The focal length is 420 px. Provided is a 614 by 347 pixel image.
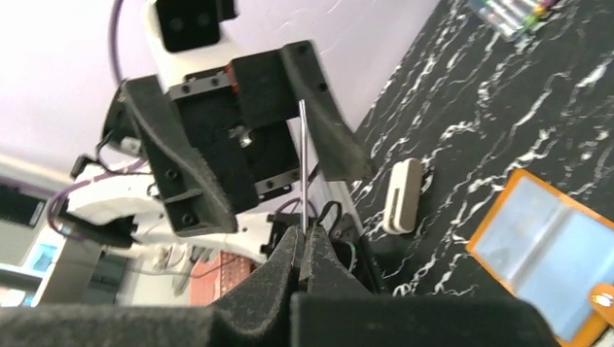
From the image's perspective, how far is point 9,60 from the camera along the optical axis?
0.728 meters

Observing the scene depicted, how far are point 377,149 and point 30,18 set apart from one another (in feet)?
1.968

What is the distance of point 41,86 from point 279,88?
2.115 ft

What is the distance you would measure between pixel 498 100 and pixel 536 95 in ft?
0.179

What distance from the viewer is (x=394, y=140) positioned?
27.00 inches

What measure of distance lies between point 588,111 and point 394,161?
0.306m

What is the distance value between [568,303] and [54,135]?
2.803ft

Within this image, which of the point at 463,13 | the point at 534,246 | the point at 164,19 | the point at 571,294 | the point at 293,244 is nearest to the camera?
the point at 293,244

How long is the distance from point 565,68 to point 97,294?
2809mm

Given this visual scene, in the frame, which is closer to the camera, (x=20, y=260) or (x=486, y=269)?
(x=486, y=269)

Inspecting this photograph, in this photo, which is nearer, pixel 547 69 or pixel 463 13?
pixel 547 69

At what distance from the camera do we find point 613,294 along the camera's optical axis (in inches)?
11.33

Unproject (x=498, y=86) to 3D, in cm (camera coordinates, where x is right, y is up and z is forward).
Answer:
(23.6, 10.6, 50.9)

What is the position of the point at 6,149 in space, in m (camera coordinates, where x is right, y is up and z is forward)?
(-0.561, 0.045, 0.811)

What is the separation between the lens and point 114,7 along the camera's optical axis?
0.694 metres

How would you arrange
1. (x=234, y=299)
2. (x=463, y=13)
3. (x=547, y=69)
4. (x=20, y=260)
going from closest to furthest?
(x=234, y=299) → (x=547, y=69) → (x=463, y=13) → (x=20, y=260)

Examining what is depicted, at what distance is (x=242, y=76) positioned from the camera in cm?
29.1

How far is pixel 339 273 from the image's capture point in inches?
3.73

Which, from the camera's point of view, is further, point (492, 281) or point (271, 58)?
point (492, 281)

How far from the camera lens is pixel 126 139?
0.339 metres

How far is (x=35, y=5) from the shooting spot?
68.8cm

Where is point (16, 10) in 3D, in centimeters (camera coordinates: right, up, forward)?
(-45.8, 25.7, 68.8)

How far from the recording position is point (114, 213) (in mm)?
536
